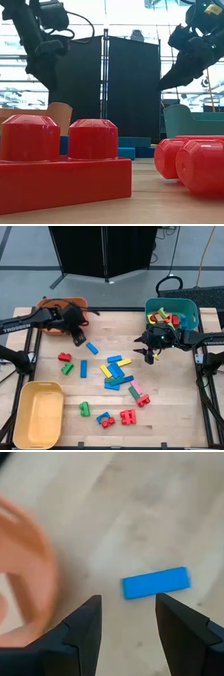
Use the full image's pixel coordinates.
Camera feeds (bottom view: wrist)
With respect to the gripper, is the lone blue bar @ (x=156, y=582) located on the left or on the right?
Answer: right
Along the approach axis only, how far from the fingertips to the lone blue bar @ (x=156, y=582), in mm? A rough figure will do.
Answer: about 121 millimeters
